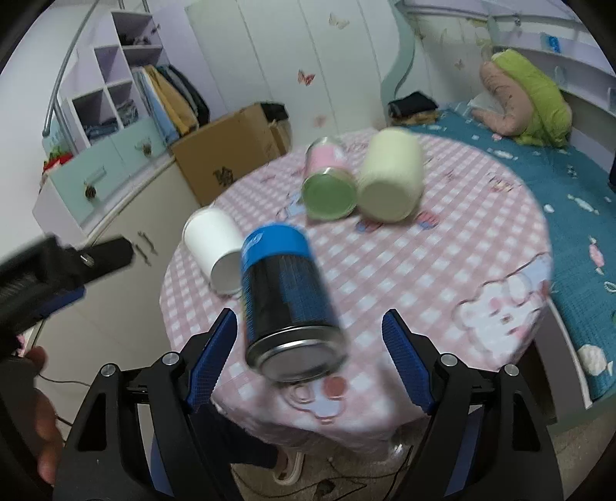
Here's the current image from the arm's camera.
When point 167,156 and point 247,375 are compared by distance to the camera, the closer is point 247,375.
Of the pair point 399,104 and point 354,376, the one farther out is point 399,104.
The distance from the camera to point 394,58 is 118.5 cm.
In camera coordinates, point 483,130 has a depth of 101.7 cm.
